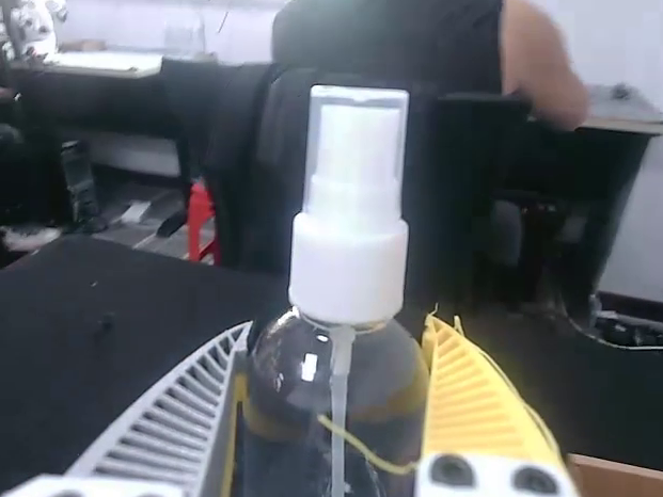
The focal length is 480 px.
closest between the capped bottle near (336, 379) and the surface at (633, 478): capped bottle near (336, 379)
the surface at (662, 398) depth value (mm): 388
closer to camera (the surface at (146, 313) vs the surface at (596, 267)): surface at (146, 313)
